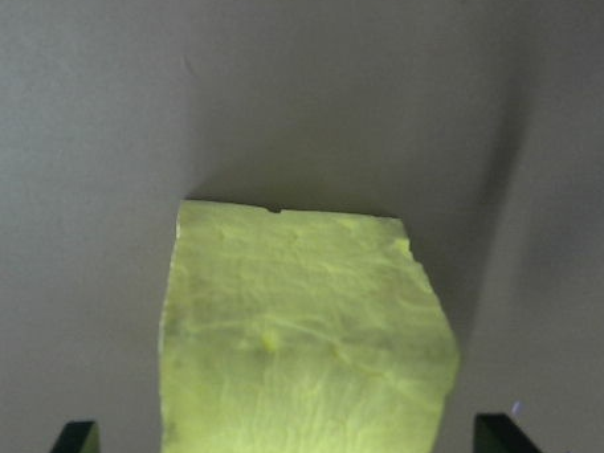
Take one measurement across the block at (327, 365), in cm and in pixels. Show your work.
Real size: about 5.9 cm
Opposite edges: (159, 360), (456, 369)
Size in the image = sqrt((456 - 159)^2 + (369 - 360)^2) = 297 px
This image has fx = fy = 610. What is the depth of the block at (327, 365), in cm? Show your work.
Depth = focal length * real size / size in the image = 610 * 5.9 / 297 = 12.1 cm
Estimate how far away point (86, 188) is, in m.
0.171
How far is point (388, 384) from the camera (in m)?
0.122
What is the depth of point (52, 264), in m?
0.182
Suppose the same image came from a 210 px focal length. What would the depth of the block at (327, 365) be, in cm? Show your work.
Depth = focal length * real size / size in the image = 210 * 5.9 / 297 = 4.2 cm
